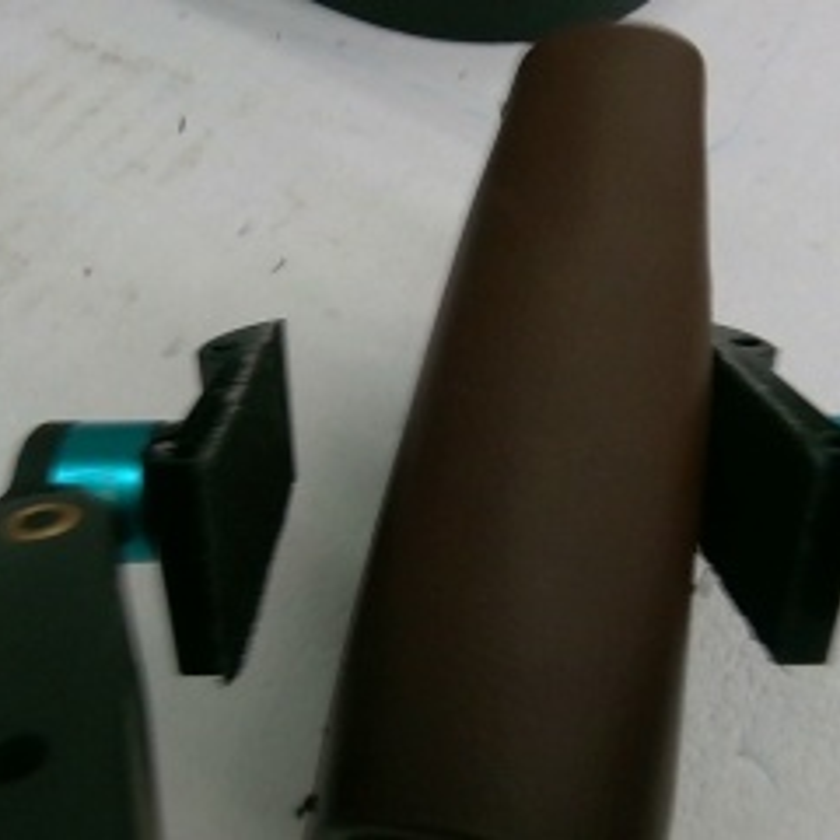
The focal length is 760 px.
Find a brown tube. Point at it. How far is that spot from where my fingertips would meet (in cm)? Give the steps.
Where the fingertips would meet: pixel (475, 463), depth ≈ 11.2 cm
Brown tube: pixel (505, 705), depth ≈ 6.7 cm
Ahead = object depth - fingertip depth = 6.7 - 11.2 = -4.5 cm
Right of the fingertips ≈ -0.1 cm
Down from the fingertips ≈ 1.9 cm
Straight-line distance = sqrt(ahead^2 + right^2 + down^2) = sqrt((-4.5)^2 + (-0.1)^2 + 1.9^2) = 4.9 cm
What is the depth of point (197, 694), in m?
0.131
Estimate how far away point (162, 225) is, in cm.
18.5
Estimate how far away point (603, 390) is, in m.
0.082
